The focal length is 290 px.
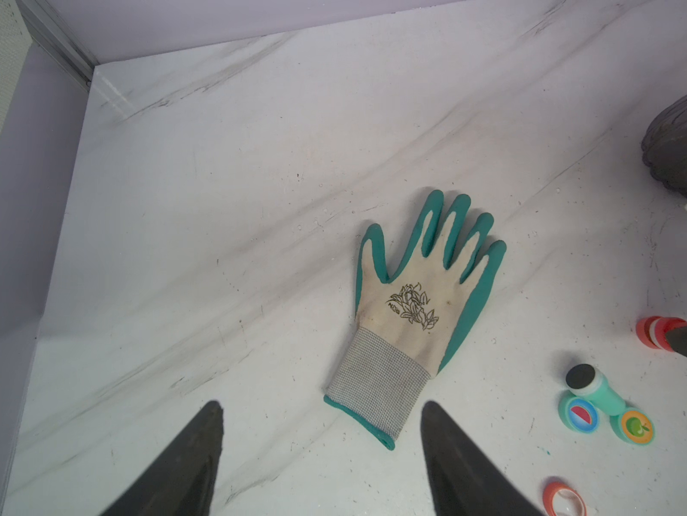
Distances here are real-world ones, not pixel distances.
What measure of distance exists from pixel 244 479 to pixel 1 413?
27.1 centimetres

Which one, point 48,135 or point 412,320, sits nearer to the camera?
point 412,320

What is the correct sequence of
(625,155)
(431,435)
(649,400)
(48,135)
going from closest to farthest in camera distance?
(431,435), (649,400), (625,155), (48,135)

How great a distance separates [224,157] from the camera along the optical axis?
347 mm

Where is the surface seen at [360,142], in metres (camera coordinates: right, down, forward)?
(0.019, -0.128, 0.343)

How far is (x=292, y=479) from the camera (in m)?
0.251

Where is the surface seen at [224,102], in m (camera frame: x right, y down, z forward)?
(-0.159, -0.193, 0.371)

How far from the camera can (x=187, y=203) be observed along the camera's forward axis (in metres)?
0.332

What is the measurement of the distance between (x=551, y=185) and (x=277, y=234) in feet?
0.964

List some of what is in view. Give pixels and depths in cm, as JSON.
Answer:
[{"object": "red stamp", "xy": [654, 332], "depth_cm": 26.4}]

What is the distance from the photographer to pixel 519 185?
318mm

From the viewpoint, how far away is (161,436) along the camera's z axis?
0.865 ft

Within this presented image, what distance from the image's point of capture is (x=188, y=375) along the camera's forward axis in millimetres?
278

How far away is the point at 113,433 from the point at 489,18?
620 mm

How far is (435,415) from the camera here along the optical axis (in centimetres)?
9.1

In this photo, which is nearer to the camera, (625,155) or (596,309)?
(596,309)

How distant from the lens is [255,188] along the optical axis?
33.2 cm

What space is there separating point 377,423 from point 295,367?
0.283 ft
